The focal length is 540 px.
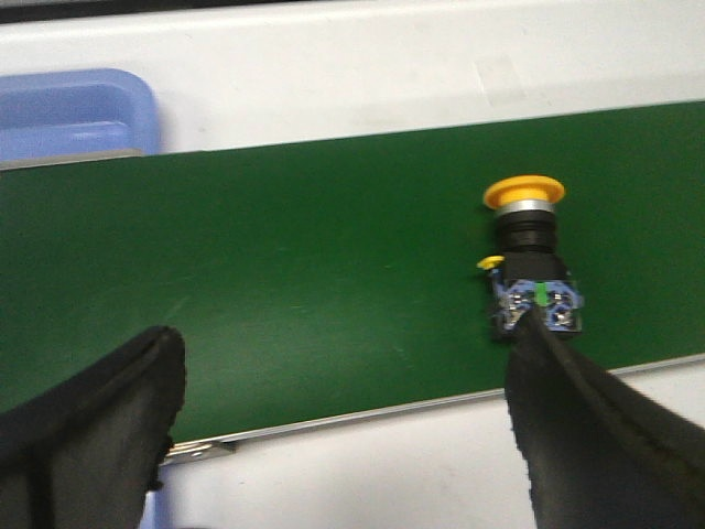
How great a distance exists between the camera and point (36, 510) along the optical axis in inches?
2.63

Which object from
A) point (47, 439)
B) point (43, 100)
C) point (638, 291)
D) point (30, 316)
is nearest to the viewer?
point (47, 439)

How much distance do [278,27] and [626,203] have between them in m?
0.285

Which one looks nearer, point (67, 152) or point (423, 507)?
point (423, 507)

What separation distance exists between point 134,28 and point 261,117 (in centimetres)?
13.0

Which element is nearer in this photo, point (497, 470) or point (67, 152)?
point (497, 470)

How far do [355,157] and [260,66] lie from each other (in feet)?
0.491

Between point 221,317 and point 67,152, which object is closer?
point 221,317

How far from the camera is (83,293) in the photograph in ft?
0.861

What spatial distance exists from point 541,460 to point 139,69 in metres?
0.394

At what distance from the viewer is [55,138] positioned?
0.370 metres

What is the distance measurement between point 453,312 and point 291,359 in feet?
0.275

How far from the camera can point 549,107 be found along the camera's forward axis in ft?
1.315

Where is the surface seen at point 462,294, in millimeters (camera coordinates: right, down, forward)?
(56, 28, 276)

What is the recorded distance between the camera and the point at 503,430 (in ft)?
1.011

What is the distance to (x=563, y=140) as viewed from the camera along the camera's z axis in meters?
0.316

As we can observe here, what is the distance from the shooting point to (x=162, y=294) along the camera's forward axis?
0.265 m

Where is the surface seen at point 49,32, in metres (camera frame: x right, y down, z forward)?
(-0.230, -0.157, 0.411)

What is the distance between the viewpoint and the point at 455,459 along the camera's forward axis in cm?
30.1

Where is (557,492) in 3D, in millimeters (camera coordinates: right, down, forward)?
(34, 42, 91)

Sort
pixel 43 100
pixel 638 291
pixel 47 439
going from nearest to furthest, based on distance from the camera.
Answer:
1. pixel 47 439
2. pixel 638 291
3. pixel 43 100

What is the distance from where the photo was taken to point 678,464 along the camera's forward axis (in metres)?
0.064

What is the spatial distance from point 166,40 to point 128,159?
0.163m
